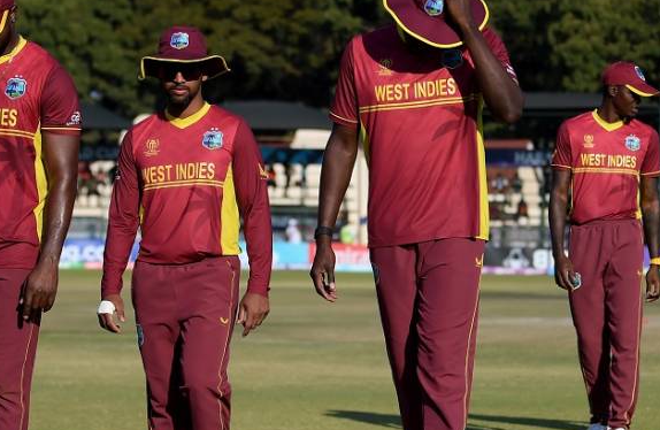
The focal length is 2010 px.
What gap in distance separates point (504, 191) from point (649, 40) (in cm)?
1544

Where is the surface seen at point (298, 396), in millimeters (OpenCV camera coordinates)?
(-263, 1496, 16686)

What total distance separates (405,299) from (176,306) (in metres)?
1.13

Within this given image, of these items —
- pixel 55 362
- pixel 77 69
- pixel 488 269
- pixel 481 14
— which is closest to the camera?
pixel 481 14

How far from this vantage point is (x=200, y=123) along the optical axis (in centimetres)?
940

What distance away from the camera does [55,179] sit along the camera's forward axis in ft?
28.6

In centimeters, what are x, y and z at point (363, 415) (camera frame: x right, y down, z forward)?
(25, 148, 1495)

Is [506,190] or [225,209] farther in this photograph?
[506,190]

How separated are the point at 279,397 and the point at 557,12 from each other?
60.8m

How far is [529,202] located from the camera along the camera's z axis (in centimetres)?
6201

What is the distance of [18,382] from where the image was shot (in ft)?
28.6

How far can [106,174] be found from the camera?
59.4 m

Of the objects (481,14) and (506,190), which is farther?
(506,190)

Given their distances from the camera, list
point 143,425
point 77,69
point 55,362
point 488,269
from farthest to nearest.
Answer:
point 77,69 > point 488,269 > point 55,362 > point 143,425

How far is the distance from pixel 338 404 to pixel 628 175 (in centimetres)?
399

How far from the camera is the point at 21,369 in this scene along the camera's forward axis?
8.73 m

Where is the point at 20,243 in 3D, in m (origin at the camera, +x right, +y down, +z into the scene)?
(-1.35, 0.12, 8.73)

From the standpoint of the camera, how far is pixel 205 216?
30.5 feet

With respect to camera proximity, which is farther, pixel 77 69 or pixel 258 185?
pixel 77 69

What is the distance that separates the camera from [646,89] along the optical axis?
12.8 m

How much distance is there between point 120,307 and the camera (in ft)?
31.6

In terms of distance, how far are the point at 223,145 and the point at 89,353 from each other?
501 inches

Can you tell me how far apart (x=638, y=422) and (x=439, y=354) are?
6.01 meters
